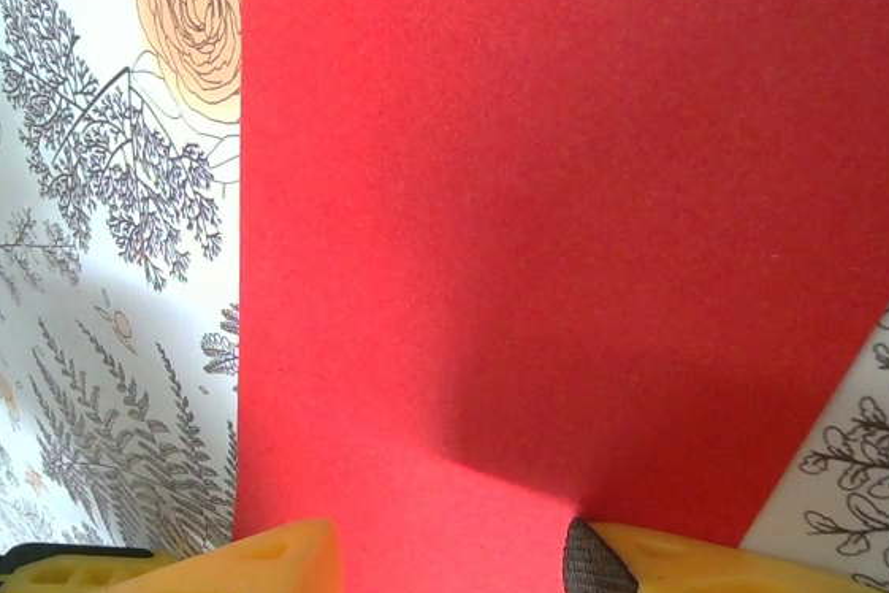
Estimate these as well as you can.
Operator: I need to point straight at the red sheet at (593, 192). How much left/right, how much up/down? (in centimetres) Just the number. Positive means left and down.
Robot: [-1.4, -5.3]
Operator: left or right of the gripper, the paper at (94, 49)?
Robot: left
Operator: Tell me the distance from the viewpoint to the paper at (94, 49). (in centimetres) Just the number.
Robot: 12.4
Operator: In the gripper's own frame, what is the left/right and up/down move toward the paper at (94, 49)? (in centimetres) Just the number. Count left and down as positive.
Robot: [7.4, -6.6]
